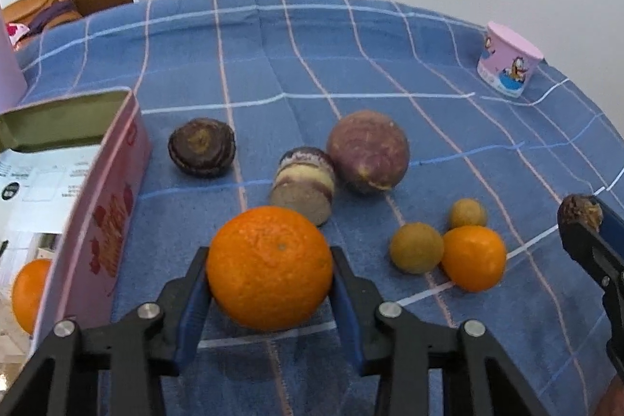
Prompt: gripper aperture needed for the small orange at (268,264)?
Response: Roughly 4.3 cm

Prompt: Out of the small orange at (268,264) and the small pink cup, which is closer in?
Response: The small orange

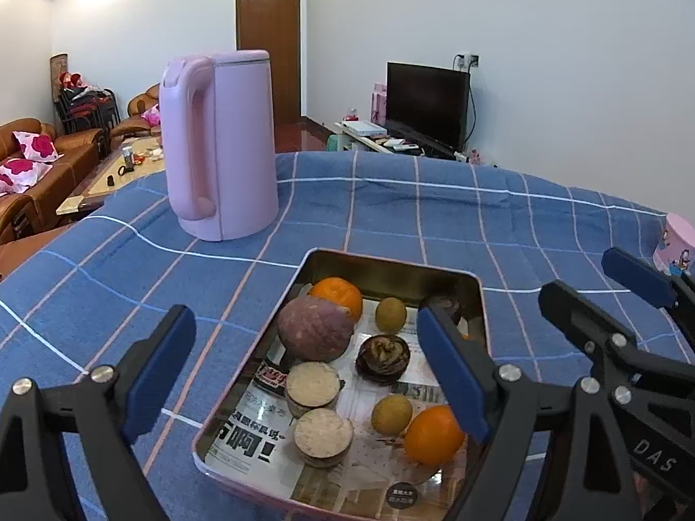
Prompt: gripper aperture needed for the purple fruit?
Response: Roughly 4.7 cm

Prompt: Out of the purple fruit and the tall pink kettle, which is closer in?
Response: The purple fruit

